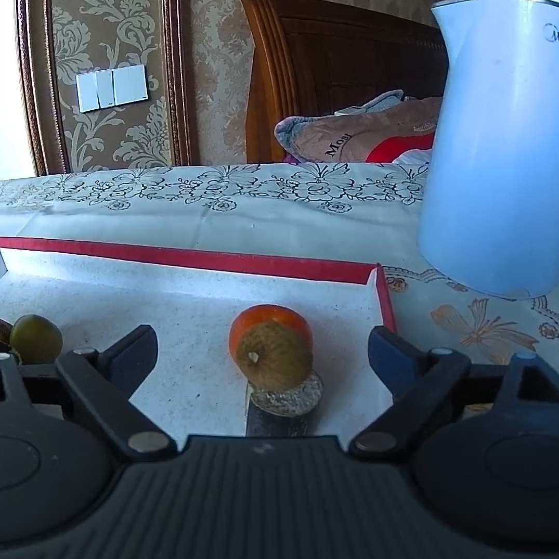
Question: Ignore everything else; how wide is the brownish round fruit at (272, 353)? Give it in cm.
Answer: 2.7

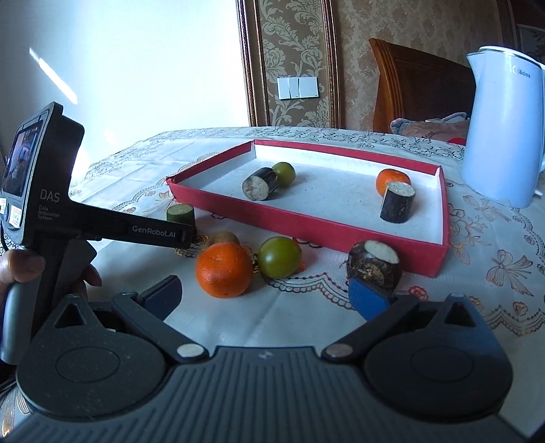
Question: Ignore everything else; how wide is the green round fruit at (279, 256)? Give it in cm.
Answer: 3.3

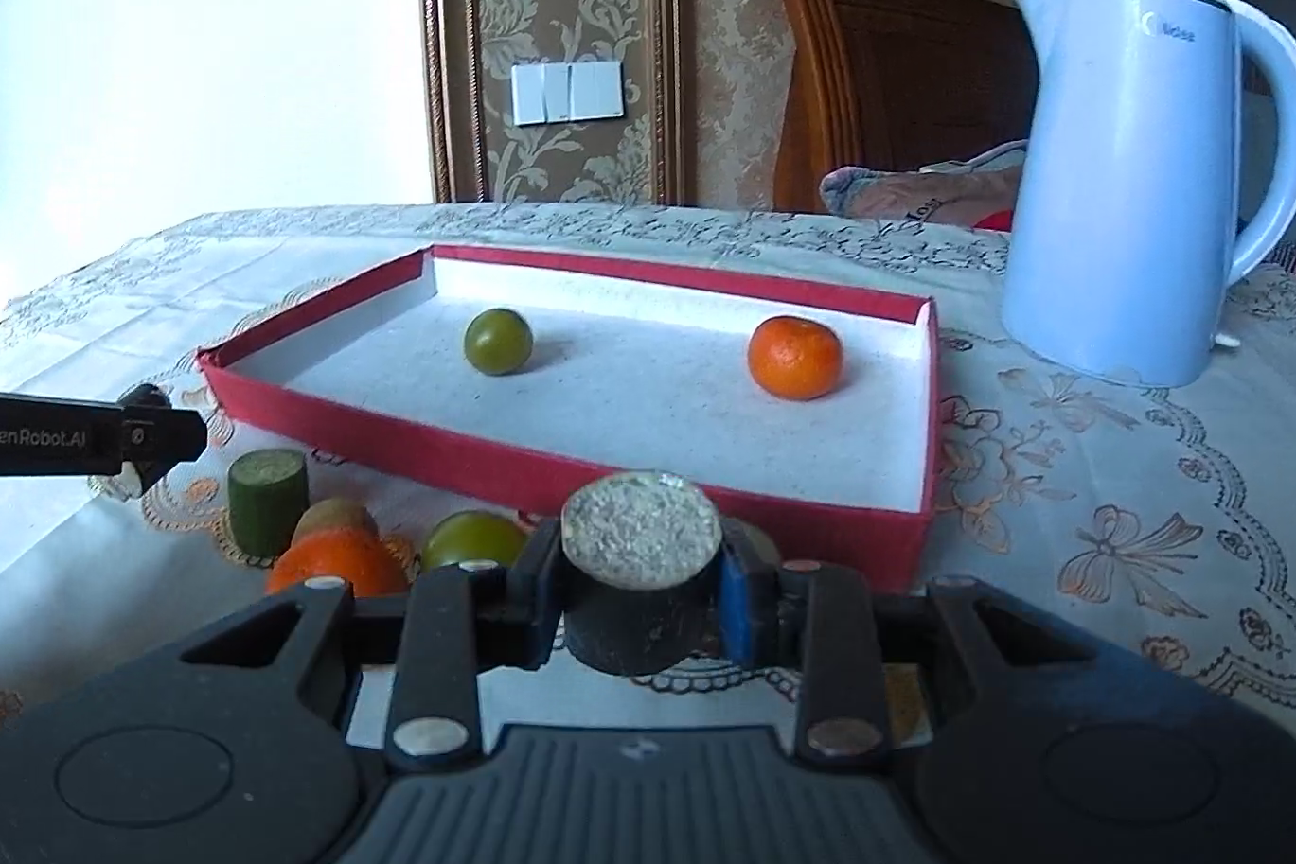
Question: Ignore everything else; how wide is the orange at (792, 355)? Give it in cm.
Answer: 4.3

